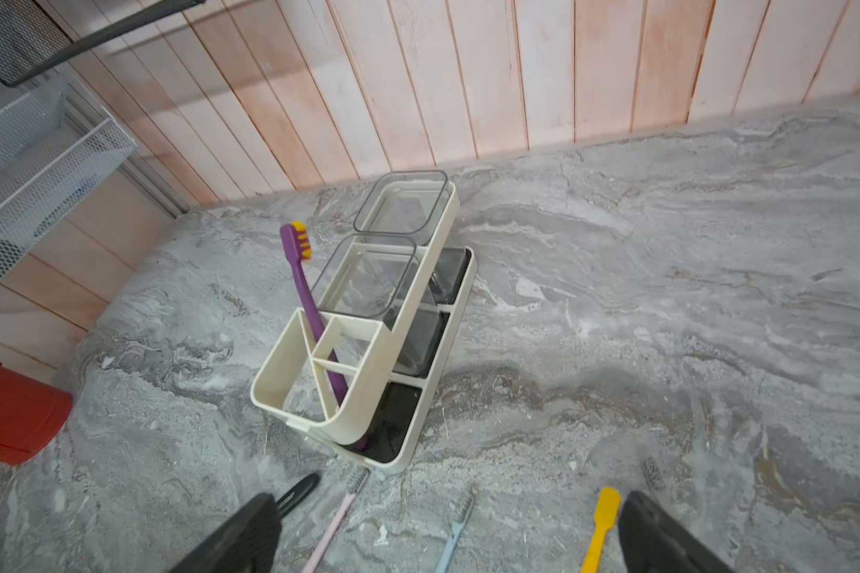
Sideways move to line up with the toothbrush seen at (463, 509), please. 7 mm to the right
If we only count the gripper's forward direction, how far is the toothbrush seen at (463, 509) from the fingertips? 115 mm
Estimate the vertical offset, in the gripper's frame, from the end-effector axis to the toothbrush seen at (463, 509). 156 mm down
